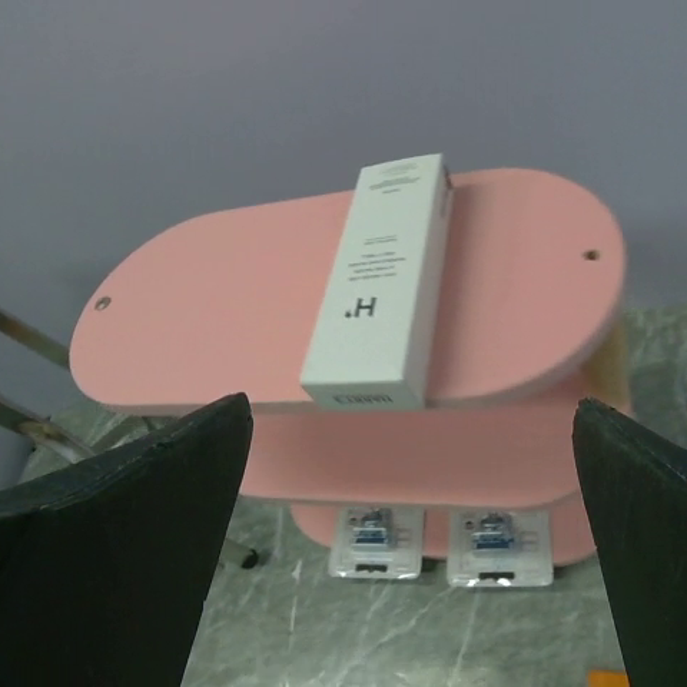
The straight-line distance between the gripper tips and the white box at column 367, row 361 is 13.0 cm.
